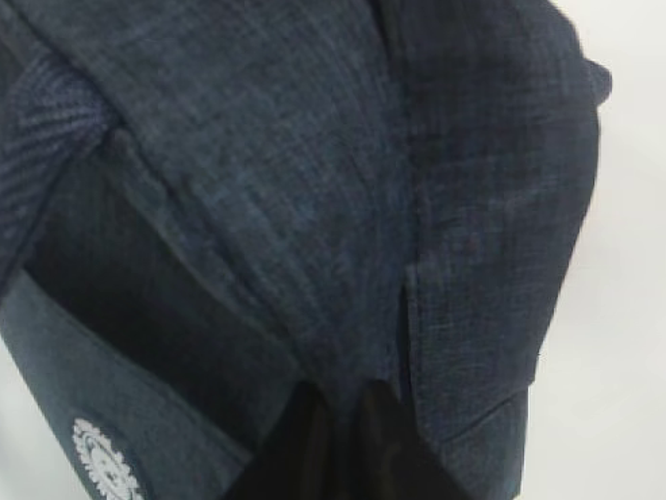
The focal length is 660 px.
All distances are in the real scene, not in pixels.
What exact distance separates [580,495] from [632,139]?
241 millimetres

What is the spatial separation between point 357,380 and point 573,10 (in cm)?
48.7

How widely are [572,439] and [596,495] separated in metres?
0.025

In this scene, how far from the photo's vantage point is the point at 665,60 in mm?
483

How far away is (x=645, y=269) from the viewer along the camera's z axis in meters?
0.364

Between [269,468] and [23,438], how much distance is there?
0.237 m

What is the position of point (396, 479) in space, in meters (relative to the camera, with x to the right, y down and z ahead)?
(0.008, 0.029, 0.084)

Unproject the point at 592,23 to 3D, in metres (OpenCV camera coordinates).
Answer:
(0.195, -0.170, 0.504)

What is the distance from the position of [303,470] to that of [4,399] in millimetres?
252

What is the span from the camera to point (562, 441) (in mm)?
301

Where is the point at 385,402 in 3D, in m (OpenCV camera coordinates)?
(0.008, 0.024, 0.105)

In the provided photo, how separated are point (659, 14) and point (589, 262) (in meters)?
0.269

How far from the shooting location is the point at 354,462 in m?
0.097

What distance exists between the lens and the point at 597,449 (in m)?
0.300

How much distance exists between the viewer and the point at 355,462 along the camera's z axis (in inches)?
3.78

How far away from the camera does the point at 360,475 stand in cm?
9.3

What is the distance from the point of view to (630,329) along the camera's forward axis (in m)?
0.340

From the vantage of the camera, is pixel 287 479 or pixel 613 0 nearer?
pixel 287 479

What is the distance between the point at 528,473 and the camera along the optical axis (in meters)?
0.290
